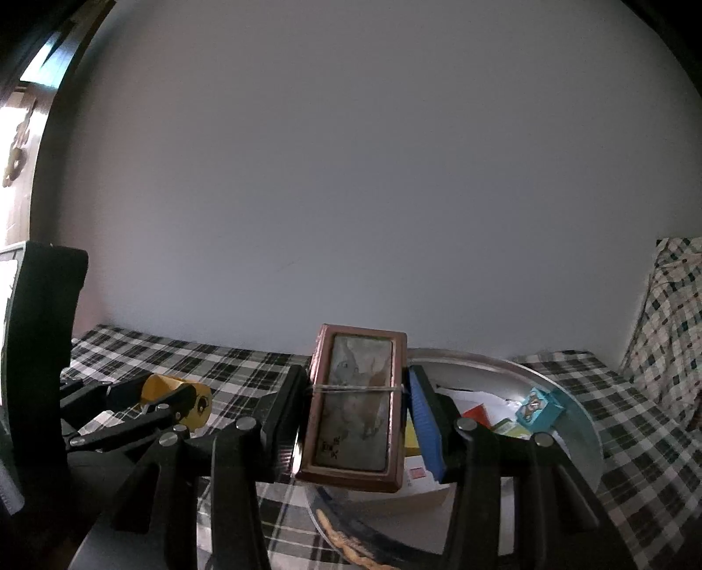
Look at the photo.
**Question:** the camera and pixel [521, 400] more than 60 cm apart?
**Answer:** No

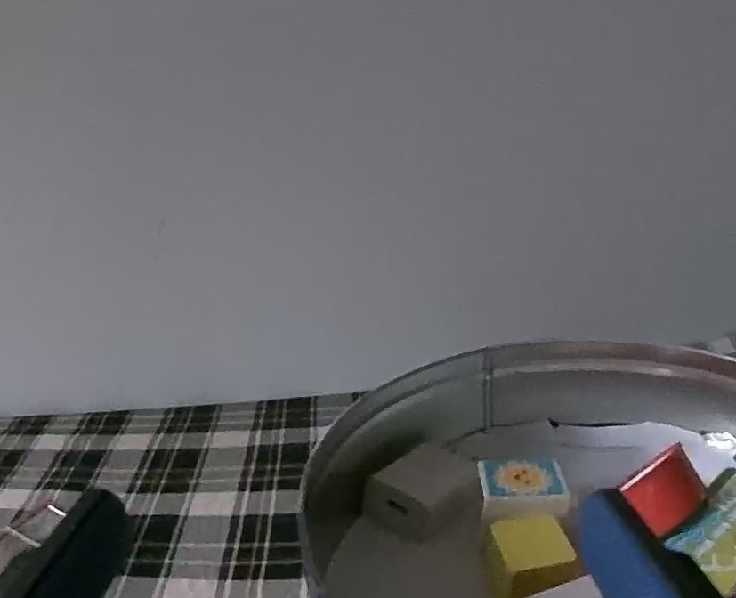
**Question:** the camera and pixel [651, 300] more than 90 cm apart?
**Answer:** No

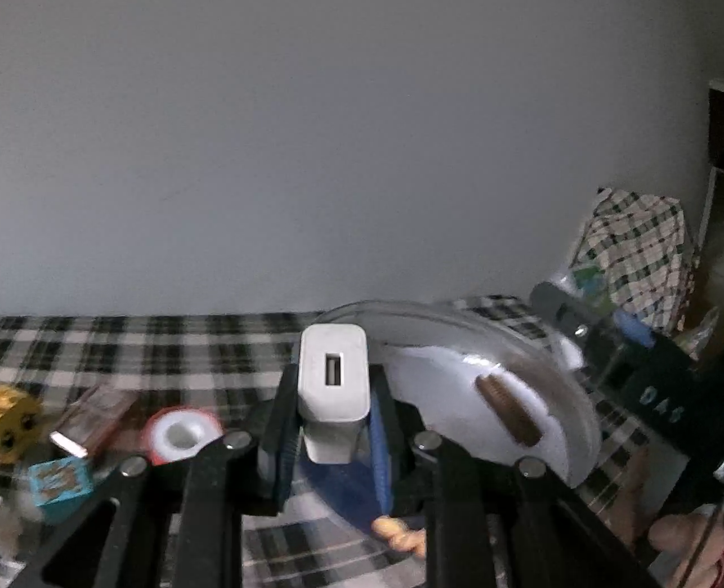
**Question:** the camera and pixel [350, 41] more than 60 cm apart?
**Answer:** No

